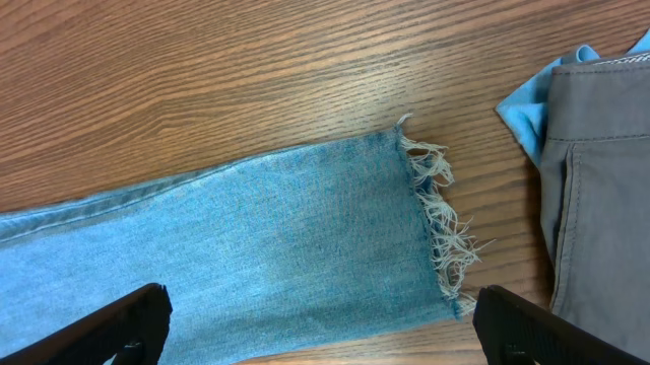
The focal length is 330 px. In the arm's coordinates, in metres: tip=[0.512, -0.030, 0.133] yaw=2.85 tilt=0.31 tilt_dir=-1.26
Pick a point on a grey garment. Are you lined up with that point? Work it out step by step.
Grey garment: pixel (594, 166)
Going straight down, the gripper lands at: (358, 197)
Offset right in the picture: about 0.122 m
Offset up in the picture: about 0.029 m
Picture right, in the arm's axes = (cos(yaw), sin(yaw)) = (cos(2.85), sin(2.85)) = (-0.958, 0.287)
Picture up, in the arm's axes = (-sin(yaw), cos(yaw)) = (-0.287, -0.958)
Move = offset right * picture right + offset up * picture up = 0.122 * (-0.958, 0.287) + 0.029 * (-0.287, -0.958) = (-0.125, 0.007) m
New position = tip + move = (0.512, -0.030) + (-0.125, 0.007) = (0.387, -0.023) m
Distance to move = sqrt((-0.125)^2 + 0.007^2) = 0.125 m
Lined up (within 0.02 m)? 0.125 >= 0.02, so no
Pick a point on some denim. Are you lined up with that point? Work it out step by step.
Denim: pixel (280, 237)
Going straight down, the gripper lands at: (358, 197)
Offset right in the picture: about -0.056 m
Offset up in the picture: about -0.033 m
Picture right, in the arm's axes = (cos(yaw), sin(yaw)) = (cos(2.85), sin(2.85)) = (-0.958, 0.287)
Picture up, in the arm's axes = (-sin(yaw), cos(yaw)) = (-0.287, -0.958)
Move = offset right * picture right + offset up * picture up = -0.056 * (-0.958, 0.287) + (-0.033) * (-0.287, -0.958) = (0.063, 0.016) m
New position = tip + move = (0.512, -0.030) + (0.063, 0.016) = (0.575, -0.014) m
Distance to move = sqrt(0.063^2 + 0.016^2) = 0.065 m
Lined up (within 0.02 m)? 0.065 >= 0.02, so no
